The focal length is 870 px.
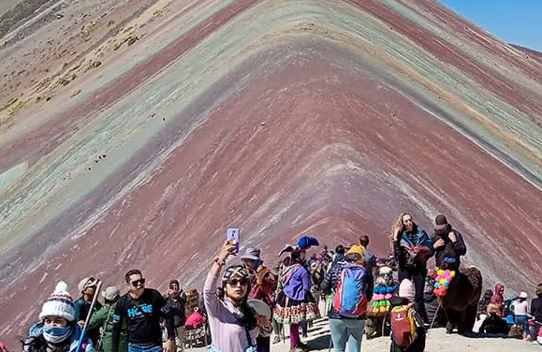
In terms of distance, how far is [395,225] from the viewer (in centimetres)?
985

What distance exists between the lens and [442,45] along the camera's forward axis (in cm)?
3837

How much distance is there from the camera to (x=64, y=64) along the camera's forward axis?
52369 millimetres

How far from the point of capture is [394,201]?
57.7ft

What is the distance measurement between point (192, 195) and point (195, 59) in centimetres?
1204

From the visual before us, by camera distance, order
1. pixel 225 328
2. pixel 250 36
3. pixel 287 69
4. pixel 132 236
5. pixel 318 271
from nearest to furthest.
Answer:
1. pixel 225 328
2. pixel 318 271
3. pixel 132 236
4. pixel 287 69
5. pixel 250 36

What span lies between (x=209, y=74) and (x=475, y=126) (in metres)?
8.75

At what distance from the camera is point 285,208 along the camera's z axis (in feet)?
57.7

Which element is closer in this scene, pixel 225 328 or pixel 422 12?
pixel 225 328

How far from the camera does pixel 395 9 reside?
40.3m

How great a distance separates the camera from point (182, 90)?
28828mm

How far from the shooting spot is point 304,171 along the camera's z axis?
18784 millimetres

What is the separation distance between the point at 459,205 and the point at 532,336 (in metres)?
6.83

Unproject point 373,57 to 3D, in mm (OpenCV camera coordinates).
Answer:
(3207, -3723, 27088)

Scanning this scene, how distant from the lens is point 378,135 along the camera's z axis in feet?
66.7

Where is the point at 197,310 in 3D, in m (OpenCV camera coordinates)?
(-1.21, 2.20, 14.28)

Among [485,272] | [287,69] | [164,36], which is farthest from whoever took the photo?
[164,36]

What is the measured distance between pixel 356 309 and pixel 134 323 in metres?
2.13

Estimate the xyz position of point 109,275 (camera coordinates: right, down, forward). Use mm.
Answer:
(-3614, 2225, 19547)

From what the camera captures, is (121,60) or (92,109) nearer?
(92,109)

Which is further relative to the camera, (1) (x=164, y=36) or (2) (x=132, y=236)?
(1) (x=164, y=36)

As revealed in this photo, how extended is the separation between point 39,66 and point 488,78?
31.1 meters

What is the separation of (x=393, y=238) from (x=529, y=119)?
26.3 m
